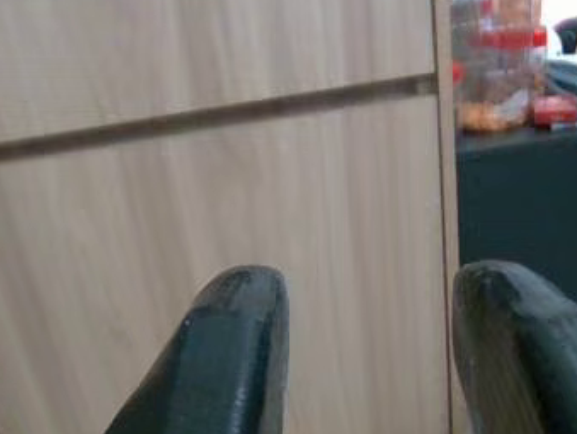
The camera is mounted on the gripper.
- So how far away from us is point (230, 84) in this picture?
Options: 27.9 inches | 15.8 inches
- 27.9 inches
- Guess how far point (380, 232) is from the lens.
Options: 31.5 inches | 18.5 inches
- 31.5 inches
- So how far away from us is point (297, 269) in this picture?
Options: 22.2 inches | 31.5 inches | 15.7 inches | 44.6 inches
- 31.5 inches
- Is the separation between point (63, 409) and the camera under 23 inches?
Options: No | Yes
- No
